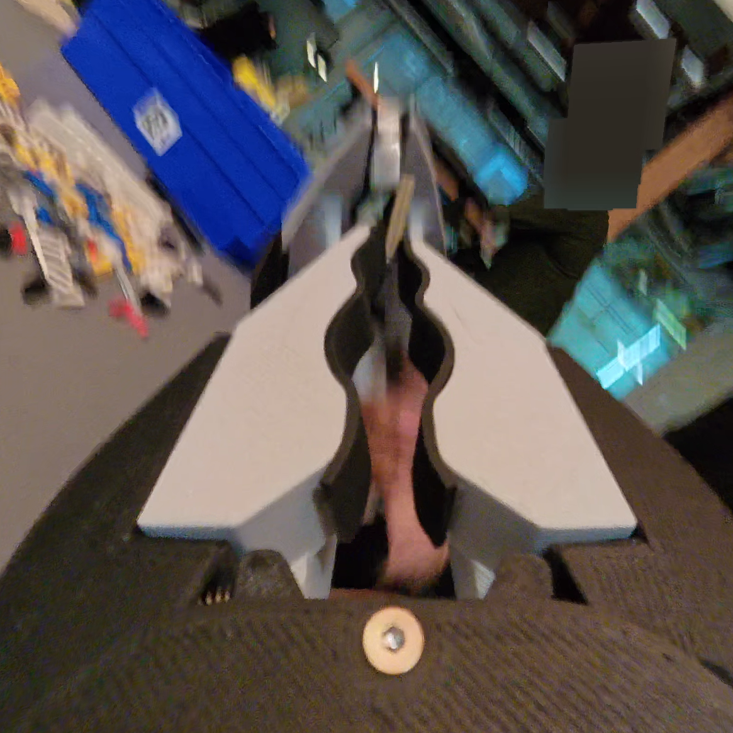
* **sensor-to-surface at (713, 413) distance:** 0.30 metres
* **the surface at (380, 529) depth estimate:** 0.21 metres
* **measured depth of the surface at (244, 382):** 0.09 metres
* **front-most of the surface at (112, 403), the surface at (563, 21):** the surface at (112, 403)
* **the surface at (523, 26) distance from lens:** 4.04 metres
